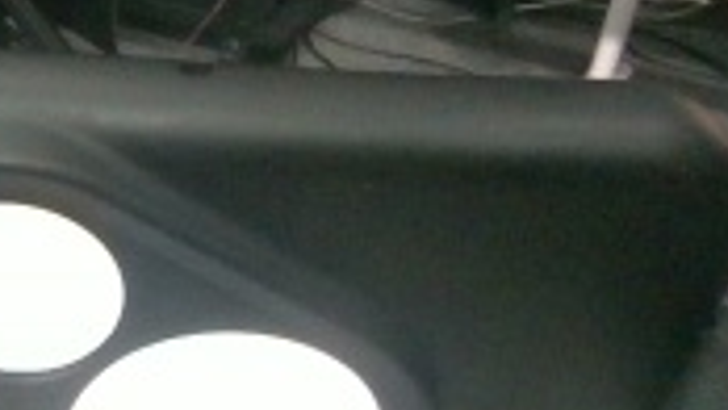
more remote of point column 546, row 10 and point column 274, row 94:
Point column 546, row 10
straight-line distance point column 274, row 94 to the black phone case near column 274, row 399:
1.1 inches
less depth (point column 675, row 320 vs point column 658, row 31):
Point column 675, row 320
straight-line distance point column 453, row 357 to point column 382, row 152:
0.8 inches
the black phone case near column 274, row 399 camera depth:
3.2 inches
